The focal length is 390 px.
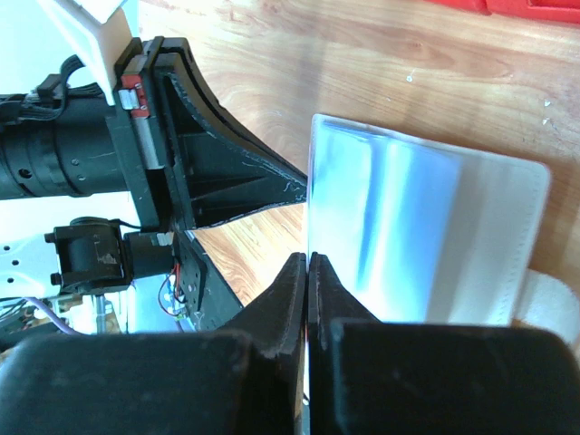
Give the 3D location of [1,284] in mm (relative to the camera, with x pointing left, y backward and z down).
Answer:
(293, -405, 68)

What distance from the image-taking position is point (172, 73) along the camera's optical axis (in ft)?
0.60

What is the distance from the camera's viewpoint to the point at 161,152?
0.20 metres

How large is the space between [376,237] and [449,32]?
105mm

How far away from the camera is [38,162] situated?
0.662ft

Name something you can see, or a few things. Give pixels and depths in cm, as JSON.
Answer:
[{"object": "cream cover", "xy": [502, 236], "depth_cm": 15.6}, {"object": "card", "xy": [318, 200], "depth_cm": 24.9}]

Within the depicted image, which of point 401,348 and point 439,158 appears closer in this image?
point 401,348

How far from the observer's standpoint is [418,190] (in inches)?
7.27

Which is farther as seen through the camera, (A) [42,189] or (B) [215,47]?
(B) [215,47]

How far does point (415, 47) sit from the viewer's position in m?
0.19

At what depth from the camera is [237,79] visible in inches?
13.75

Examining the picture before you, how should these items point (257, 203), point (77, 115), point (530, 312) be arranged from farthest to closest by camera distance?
point (257, 203) > point (77, 115) > point (530, 312)

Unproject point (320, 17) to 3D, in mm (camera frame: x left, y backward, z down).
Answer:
(-20, -245, -127)

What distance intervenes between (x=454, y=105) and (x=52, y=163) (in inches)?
7.85

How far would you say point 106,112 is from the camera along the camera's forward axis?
195 mm

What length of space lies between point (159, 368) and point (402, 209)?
0.572 feet

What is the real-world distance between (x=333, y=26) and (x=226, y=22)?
0.530ft

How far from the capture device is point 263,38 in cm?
30.5
